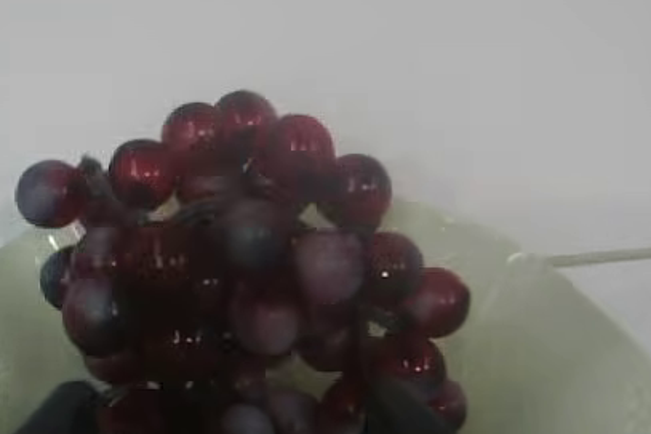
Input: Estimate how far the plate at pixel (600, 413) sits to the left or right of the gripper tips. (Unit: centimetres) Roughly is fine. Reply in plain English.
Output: The horizontal offset in the image from the tool tip to the plate at pixel (600, 413) is 10 cm to the right.
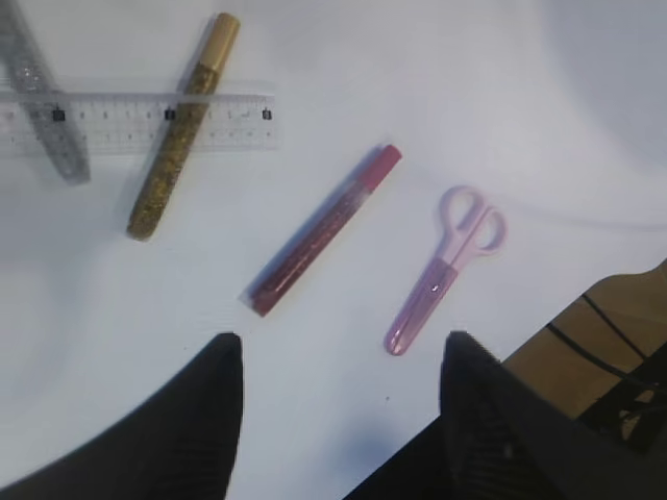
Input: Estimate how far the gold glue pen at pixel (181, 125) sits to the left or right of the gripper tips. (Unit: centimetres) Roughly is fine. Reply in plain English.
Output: The horizontal offset in the image from the tool tip to the gold glue pen at pixel (181, 125) is 8 cm to the left.
